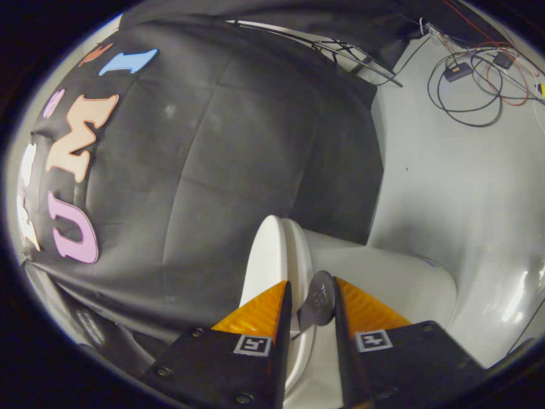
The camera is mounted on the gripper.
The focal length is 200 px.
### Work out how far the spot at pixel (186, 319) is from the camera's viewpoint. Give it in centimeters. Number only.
66.1

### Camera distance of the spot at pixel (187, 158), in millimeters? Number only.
602

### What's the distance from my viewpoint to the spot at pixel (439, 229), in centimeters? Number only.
38.5

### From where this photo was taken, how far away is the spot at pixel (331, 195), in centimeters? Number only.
69.5

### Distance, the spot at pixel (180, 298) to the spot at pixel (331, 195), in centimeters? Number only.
73.4

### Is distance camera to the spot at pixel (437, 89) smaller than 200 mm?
Nope

